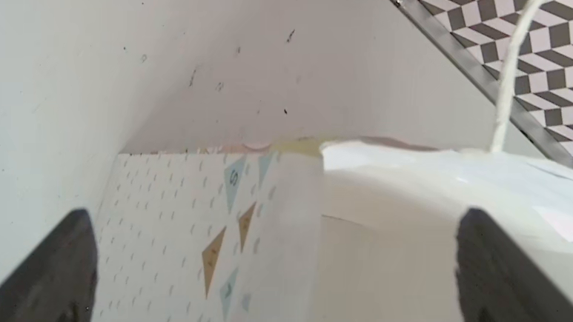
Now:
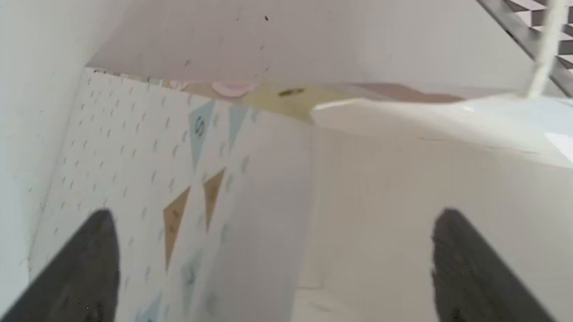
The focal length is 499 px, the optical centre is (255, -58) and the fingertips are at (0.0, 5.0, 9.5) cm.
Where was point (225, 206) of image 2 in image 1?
[256, 231]
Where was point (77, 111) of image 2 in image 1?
[112, 193]
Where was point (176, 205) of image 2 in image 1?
[213, 245]
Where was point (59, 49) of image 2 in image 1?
[95, 138]
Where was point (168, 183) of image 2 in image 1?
[206, 230]
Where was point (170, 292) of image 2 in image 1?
[210, 312]
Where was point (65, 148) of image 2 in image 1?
[101, 228]
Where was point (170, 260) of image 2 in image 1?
[209, 289]
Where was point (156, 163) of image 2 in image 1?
[195, 218]
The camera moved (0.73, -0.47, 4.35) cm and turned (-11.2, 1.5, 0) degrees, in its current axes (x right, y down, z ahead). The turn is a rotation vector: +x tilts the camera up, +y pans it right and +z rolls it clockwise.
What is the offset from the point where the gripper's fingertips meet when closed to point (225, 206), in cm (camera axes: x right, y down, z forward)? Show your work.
Match in image 1: (256, 231)
Lens distortion: small
Corrected for the turn = (256, 231) rotated by (11.2, -1.5, 0) degrees = (243, 113)
Disparity in y = 113 - 206 = -93 px
Pixels from centre = 113 - (-58) = 171 px
Depth = (focal length * move down - pixels from centre * move ahead) / disparity = (499 * (-0.47) - 171 * 4.35) / (-93) = (-234.53 - 743.85) / (-93) = -978.38 / (-93) = 10.5 cm
Right of the camera ≈ -0.7 cm
Down from the camera ≈ 5.2 cm
Offset = (right, down, depth) - fingertips = (-0.7, 5.2, 10.5) - (0.0, 5.0, 9.5) = (-0.7, 0.2, 1.0) cm
Between the fingers? maybe
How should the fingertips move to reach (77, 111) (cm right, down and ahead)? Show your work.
Match in image 1: (112, 193)
Lens distortion: small
Corrected for the turn = (112, 193) rotated by (11.2, -1.5, 0) degrees = (109, 82)
Disparity in x = 109 - 77 = 32 px
Pixels from centre = 109 - 255 = -146 px
Depth = (focal length * move right - pixels from centre * move ahead) / disparity = (499 * 0.73 - (-146) * 4.35) / 32 = (364.27 - (-635.1)) / 32 = 999.37 / 32 = 31.2 cm
Right of the camera ≈ -11.2 cm
Down from the camera ≈ 10.0 cm
Offset = (right, down, depth) - fingertips = (-11.2, 10.0, 31.2) - (0.0, 5.0, 9.5) = (-11.2, 5.0, 21.7) cm
Between the fingers? no
